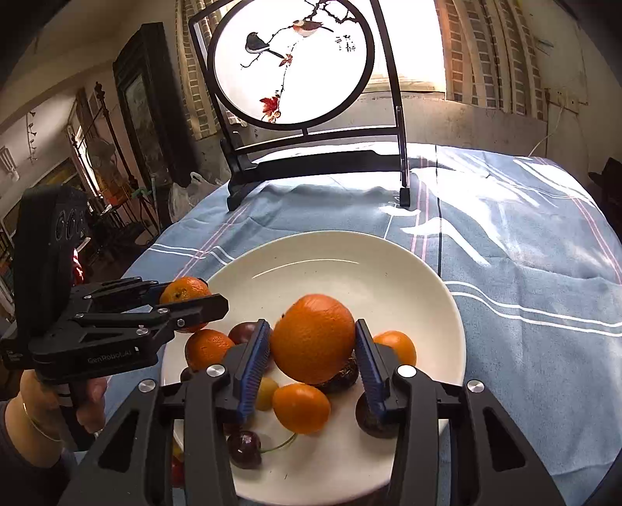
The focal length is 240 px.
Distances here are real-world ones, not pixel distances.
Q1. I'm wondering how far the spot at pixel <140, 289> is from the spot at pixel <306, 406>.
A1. 16 cm

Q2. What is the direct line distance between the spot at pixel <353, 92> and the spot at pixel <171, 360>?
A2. 45 cm

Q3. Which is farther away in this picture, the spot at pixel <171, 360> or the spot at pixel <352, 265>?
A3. the spot at pixel <352, 265>

